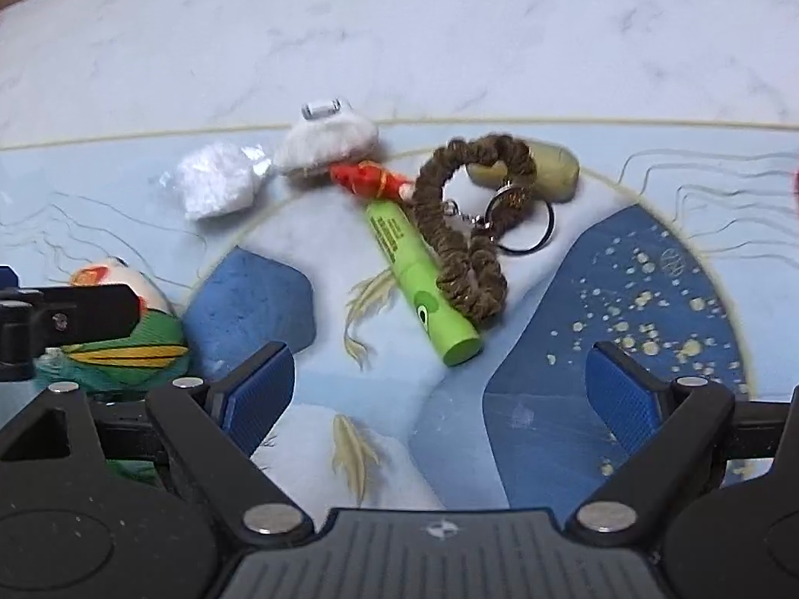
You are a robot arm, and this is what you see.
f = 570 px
[request] What size is the brown braided keychain along its longest edge, in inches? Number only.
[reply] 2.7
[request] How far is the green tube from where the picture was taken, in inches? Number only.
[reply] 8.0
[request] Where along the depth axis is the brown braided keychain, counting from the camera, in inches? Number only.
[reply] 8.5
